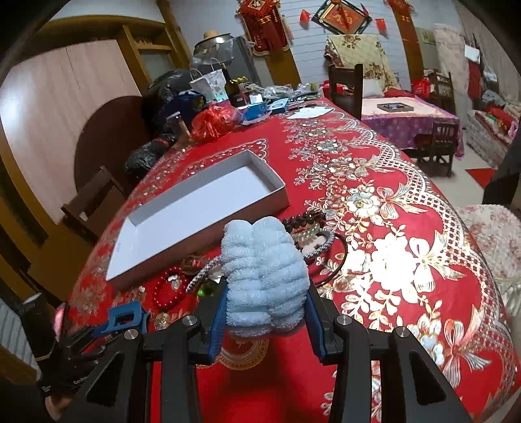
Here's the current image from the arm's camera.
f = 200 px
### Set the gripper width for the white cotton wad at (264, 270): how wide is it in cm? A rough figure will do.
I'd put it at 5 cm.

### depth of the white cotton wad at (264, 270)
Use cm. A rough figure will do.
11 cm or so.

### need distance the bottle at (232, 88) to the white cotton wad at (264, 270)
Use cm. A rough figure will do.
About 109 cm apart.

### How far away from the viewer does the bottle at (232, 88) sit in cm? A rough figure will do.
Looks like 86 cm.

